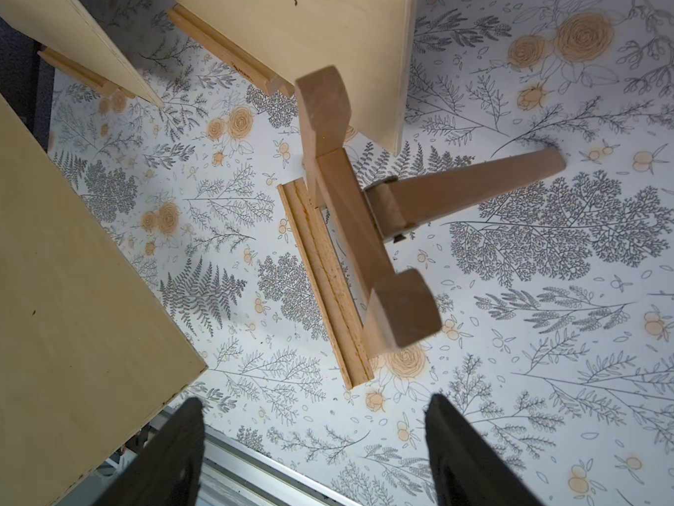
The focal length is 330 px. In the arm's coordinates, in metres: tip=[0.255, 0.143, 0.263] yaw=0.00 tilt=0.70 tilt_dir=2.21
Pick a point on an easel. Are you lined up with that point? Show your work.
Easel: at (377, 213)
Going straight down, the gripper lands at: (429, 302)
Offset right in the picture: about 0.006 m (as if seen from straight overhead; perspective puts the point's pixel left of the landing spot)
Offset up in the picture: about 0.059 m
Picture right, in the arm's axes = (cos(yaw), sin(yaw)) = (cos(0.00), sin(0.00)) = (1.000, 0.000)
Picture up, in the arm's axes = (-sin(yaw), cos(yaw)) = (0.000, 1.000)
Move = offset right * picture right + offset up * picture up = 0.006 * (1.000, 0.000) + 0.059 * (0.000, 1.000) = (0.006, 0.059) m
Target = tip + move = (0.255, 0.143) + (0.006, 0.059) = (0.261, 0.202) m
Distance to move = sqrt(0.006^2 + 0.059^2) = 0.059 m
Lined up (within 0.02 m)? 0.059 >= 0.02, so no
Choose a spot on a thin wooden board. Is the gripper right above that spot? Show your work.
Thin wooden board: at (11, 351)
Going straight down, the gripper lands at: (429, 302)
Offset right in the picture: about -0.313 m
Offset up in the picture: about -0.036 m
Picture right, in the arm's axes = (cos(yaw), sin(yaw)) = (cos(0.00), sin(0.00)) = (1.000, 0.000)
Picture up, in the arm's axes = (-sin(yaw), cos(yaw)) = (0.000, 1.000)
Move = offset right * picture right + offset up * picture up = -0.313 * (1.000, 0.000) + (-0.036) * (0.000, 1.000) = (-0.313, -0.036) m
Target = tip + move = (0.255, 0.143) + (-0.313, -0.036) = (-0.058, 0.107) m
Distance to move = sqrt((-0.313)^2 + (-0.036)^2) = 0.315 m
Lined up (within 0.02 m)? 0.315 >= 0.02, so no
